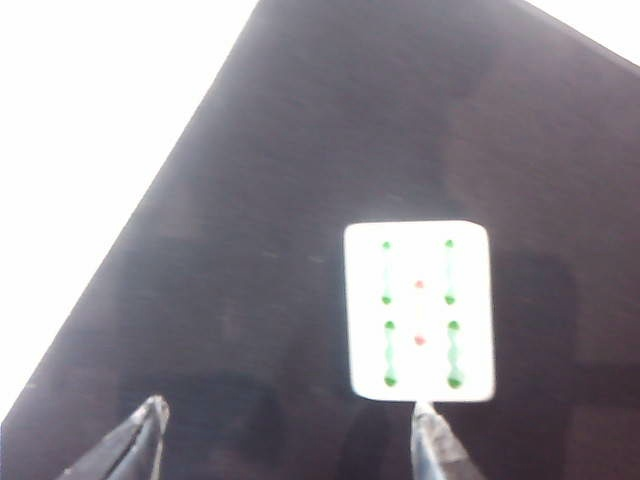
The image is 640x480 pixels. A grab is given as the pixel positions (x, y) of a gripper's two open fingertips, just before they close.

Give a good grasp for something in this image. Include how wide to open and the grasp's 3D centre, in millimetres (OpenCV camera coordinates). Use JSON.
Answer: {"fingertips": [[312, 303], [514, 302]], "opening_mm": 58, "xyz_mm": [24, 18, 133]}

